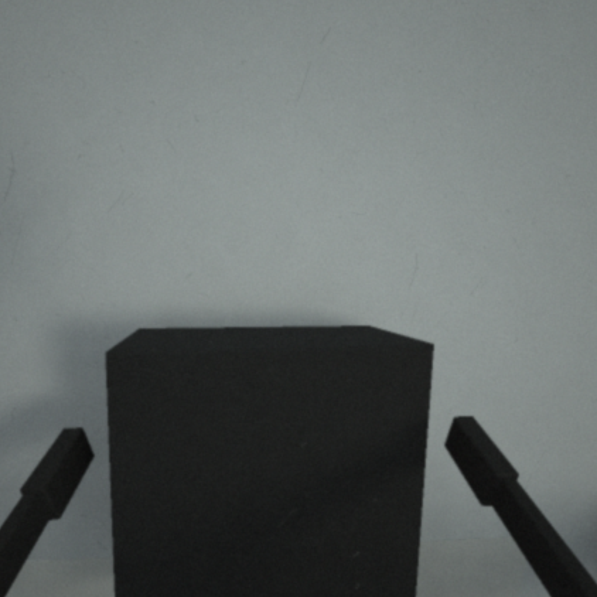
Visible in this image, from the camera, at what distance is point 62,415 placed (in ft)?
0.34

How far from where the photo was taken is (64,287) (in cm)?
10.1

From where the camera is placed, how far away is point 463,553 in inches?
6.22

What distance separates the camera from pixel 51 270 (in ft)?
0.33

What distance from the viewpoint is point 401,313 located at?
14.0cm

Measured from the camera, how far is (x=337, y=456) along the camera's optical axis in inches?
3.53

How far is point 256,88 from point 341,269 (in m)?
0.07

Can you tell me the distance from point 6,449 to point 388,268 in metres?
0.16

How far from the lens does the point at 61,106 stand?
98 mm

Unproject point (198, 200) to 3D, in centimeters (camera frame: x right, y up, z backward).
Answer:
(-3.7, 3.6, -11.3)

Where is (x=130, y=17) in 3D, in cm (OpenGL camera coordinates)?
(-5.7, 9.4, -10.3)

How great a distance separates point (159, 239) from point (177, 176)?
0.02 metres

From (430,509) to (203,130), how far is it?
0.632ft

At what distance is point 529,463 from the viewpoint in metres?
0.17
